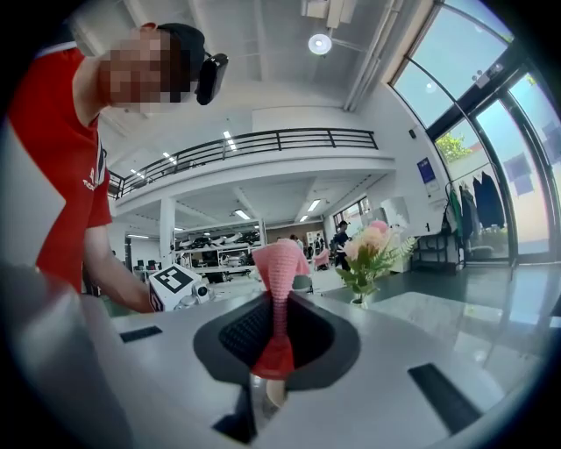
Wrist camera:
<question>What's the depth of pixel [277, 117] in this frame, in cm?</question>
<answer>308.6 cm or so.</answer>
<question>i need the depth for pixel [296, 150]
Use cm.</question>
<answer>Close to 241.4 cm.</answer>
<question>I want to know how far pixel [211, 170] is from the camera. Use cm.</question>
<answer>Depth: 228.1 cm.</answer>
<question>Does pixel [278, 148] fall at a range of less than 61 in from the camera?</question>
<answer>No</answer>
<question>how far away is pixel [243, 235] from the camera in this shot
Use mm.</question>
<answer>I'd say 2570 mm.</answer>
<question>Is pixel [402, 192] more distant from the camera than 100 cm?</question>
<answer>Yes</answer>
